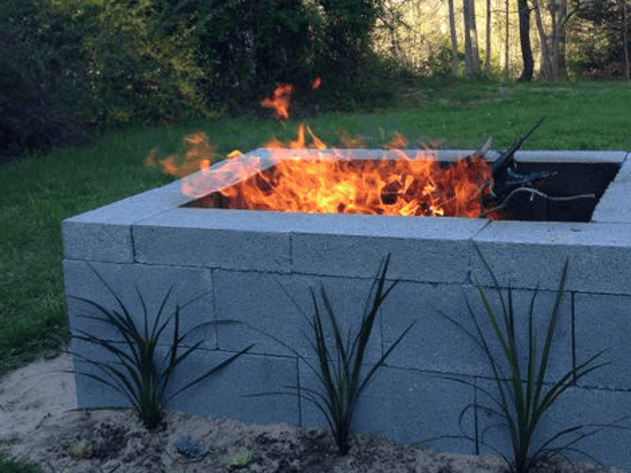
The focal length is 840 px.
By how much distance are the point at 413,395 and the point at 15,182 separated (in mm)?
6244

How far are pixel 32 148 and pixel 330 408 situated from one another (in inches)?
296

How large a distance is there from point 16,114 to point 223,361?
275 inches

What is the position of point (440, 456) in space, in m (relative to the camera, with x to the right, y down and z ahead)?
(0.45, 0.79, 3.02)

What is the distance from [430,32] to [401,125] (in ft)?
41.5

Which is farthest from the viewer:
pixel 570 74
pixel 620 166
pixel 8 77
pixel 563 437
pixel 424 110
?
pixel 570 74

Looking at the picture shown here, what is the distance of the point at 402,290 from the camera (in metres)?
2.92

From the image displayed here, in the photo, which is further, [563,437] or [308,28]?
[308,28]

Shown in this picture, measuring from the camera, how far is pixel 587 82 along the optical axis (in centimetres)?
1938

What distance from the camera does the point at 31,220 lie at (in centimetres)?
690

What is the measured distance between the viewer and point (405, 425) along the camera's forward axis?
3076 millimetres

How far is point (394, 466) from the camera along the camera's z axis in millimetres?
2969

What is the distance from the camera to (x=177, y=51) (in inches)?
503

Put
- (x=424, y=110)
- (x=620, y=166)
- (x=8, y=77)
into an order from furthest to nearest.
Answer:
(x=424, y=110)
(x=8, y=77)
(x=620, y=166)

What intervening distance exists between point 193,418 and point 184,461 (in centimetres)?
30

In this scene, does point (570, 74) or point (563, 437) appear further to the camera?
point (570, 74)

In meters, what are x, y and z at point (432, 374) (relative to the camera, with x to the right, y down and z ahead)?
(0.41, 0.49, 2.97)

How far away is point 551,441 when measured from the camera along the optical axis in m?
2.78

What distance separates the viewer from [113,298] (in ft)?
11.2

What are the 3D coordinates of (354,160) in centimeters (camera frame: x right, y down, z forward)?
(20, -39, 431)

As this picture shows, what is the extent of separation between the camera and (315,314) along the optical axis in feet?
9.92

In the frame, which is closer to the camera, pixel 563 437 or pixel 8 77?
pixel 563 437

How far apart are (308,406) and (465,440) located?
2.00ft
